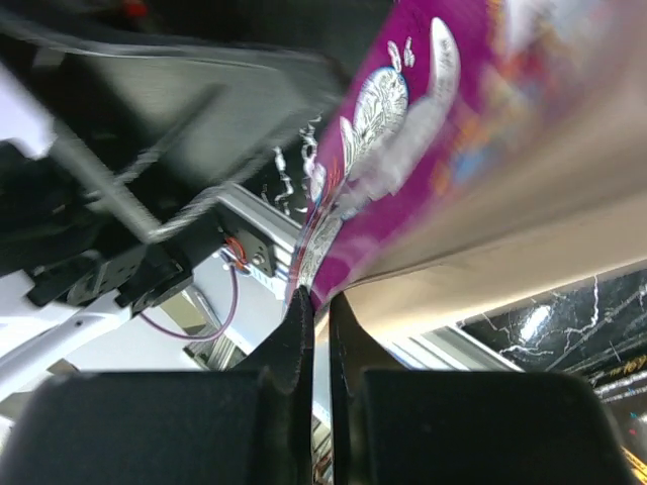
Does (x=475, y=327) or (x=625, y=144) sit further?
(x=475, y=327)

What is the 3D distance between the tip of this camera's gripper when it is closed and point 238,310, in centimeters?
59.3

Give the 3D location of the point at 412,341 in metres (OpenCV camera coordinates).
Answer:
(0.077, 0.085, 0.356)

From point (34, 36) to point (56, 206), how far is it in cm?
10.9

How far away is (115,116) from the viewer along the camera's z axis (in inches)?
5.12

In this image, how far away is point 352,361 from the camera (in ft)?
0.27

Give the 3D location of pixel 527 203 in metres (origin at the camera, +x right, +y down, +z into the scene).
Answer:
(0.087, -0.019, 0.171)

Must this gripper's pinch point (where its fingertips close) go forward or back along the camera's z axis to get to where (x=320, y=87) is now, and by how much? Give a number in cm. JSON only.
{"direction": "back", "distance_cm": 4.2}

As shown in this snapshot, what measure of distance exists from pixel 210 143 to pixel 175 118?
13mm

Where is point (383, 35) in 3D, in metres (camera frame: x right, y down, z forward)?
(0.025, -0.095, 0.177)

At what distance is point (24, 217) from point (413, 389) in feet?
0.71

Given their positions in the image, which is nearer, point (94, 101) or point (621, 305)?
point (94, 101)

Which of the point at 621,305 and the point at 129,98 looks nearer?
the point at 129,98

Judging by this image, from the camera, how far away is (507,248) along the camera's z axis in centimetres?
17.9

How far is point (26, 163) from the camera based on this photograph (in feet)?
0.61

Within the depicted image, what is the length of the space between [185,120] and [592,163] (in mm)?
157

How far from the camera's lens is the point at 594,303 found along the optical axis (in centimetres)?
20.3

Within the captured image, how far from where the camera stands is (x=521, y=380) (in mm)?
33

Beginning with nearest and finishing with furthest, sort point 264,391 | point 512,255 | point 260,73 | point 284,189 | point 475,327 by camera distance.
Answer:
point 264,391
point 260,73
point 512,255
point 475,327
point 284,189

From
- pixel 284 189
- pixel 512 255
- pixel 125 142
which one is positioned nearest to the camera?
pixel 125 142

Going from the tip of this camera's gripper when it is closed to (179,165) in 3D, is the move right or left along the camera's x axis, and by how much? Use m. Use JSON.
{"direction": "left", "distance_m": 0.049}

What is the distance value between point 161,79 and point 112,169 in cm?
3.4

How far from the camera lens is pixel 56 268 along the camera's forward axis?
246 millimetres

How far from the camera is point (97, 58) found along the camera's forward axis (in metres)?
0.12

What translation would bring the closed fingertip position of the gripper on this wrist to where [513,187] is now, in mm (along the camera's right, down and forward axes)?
(81, -45, 20)

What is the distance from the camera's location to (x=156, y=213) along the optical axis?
5.33 inches

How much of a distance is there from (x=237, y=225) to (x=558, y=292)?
32.9cm
